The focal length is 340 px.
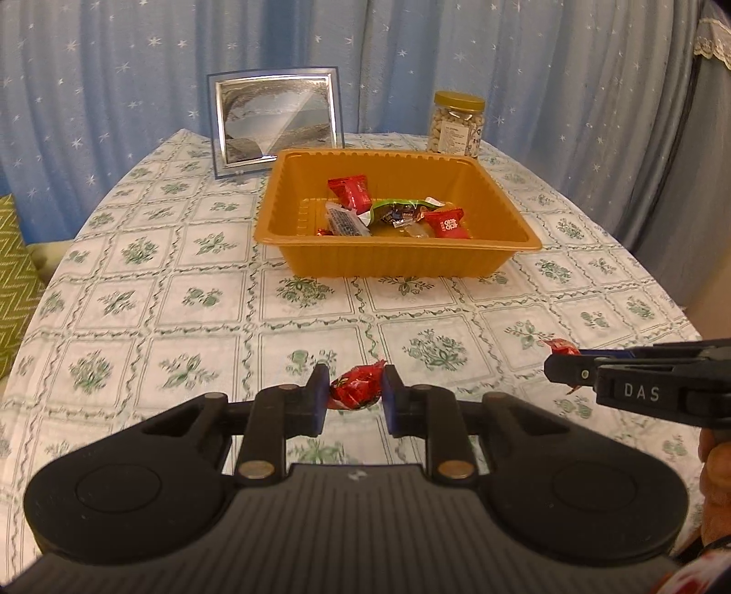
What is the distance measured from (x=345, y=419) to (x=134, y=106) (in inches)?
32.55

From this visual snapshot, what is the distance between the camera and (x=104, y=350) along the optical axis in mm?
240

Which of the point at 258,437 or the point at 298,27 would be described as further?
the point at 298,27

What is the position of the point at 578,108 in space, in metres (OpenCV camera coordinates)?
(0.645, -0.524, 0.731)

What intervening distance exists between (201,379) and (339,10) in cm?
71.9

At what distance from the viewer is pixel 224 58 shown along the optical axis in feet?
1.93

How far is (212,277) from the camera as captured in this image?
0.32 meters

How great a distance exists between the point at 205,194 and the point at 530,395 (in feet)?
1.55

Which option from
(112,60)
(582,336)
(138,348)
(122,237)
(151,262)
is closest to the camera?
(138,348)

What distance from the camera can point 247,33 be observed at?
563 mm

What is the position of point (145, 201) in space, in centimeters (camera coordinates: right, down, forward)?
(-32.4, -13.5, 43.7)

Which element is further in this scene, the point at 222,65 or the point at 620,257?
the point at 222,65

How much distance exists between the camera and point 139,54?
1.678 feet

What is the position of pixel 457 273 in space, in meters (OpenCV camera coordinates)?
(0.104, -0.016, 0.342)

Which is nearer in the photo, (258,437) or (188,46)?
(258,437)

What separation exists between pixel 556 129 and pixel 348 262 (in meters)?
0.90

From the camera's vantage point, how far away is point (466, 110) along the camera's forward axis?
0.51m

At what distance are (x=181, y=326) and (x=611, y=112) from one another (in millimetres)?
1401

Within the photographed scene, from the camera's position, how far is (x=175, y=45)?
52.5 centimetres

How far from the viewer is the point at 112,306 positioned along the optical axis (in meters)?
0.28

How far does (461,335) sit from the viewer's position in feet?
0.94

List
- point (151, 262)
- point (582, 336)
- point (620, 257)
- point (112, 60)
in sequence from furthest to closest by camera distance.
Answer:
point (112, 60), point (620, 257), point (151, 262), point (582, 336)

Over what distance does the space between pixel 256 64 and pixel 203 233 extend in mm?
516
